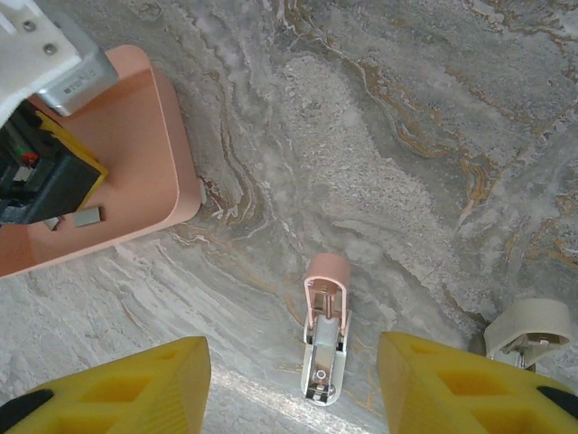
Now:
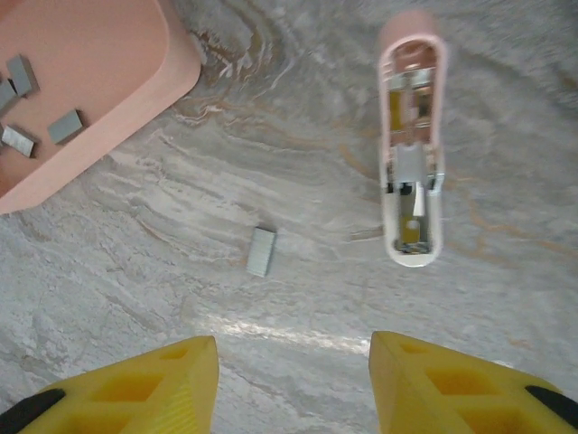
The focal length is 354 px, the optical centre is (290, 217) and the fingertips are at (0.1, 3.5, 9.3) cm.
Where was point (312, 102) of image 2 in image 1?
[274, 257]
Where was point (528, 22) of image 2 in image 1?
[432, 249]
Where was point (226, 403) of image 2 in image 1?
out of view
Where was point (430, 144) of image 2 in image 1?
[341, 324]
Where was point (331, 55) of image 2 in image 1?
[295, 228]
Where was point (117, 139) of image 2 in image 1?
[125, 238]
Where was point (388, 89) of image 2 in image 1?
[311, 291]
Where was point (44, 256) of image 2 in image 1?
[38, 308]
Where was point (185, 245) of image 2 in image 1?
[153, 334]
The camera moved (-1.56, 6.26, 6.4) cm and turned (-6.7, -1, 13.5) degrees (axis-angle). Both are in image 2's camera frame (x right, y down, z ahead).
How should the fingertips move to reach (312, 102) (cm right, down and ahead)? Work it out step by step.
Same point in image 1: (274, 257)
Lens distortion: small
Without the rotation = (274, 257) rotated by (6.7, 1, -13.5) degrees = (285, 218)
Parallax in y = 218 - 102 = 116 px
Pixels from centre = 218 - 217 = 1 px
Depth = (focal length * move down - pixels from centre * move ahead) / parallax = (354 * 6.26 - 1 * 6.4) / 116 = (2216.04 - 6.4) / 116 = 2209.64 / 116 = 19.0 cm
Right of the camera = (x - centre x) * depth / focal length = (312 - 290) * 19.0 / 354 = 1.2 cm
Down from the camera = (y - centre y) * depth / focal length = (102 - 217) * 19.0 / 354 = -6.2 cm
Offset = (right, down, depth) - fingertips = (1.2, -6.2, 19.0) - (0.1, 3.5, 9.3) = (1.1, -9.7, 9.7) cm
Between the fingers? no
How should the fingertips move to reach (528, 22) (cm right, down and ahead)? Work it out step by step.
Same point in image 1: (432, 249)
Lens distortion: small
Without the rotation = (432, 249) rotated by (6.7, 1, -13.5) degrees = (438, 173)
Parallax in y = 173 - 22 = 151 px
Pixels from centre = 173 - 217 = -44 px
Depth = (focal length * move down - pixels from centre * move ahead) / parallax = (354 * 6.26 - (-44) * 6.4) / 151 = (2216.04 - (-281.6)) / 151 = 2497.64 / 151 = 16.5 cm
Right of the camera: about 11.2 cm
Down from the camera: about -9.2 cm
Offset = (right, down, depth) - fingertips = (11.2, -9.2, 16.5) - (0.1, 3.5, 9.3) = (11.1, -12.7, 7.2) cm
Between the fingers? no
